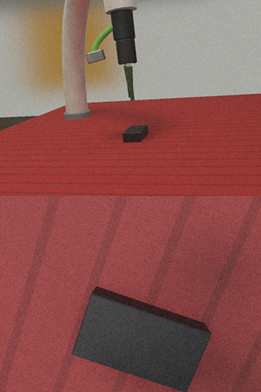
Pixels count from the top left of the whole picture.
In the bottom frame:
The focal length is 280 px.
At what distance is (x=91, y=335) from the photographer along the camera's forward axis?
17.5 centimetres

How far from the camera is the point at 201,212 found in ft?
0.578

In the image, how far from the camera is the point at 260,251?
181 mm

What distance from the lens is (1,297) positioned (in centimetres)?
19.5

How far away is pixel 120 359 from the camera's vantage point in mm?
178

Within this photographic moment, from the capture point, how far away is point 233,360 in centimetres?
20.0

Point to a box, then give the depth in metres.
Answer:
[141, 339], 0.175 metres

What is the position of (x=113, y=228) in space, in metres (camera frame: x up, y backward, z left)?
(0.043, -0.180, 0.011)

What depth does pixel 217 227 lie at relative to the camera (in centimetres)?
17.8

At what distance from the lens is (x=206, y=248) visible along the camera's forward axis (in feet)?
0.595
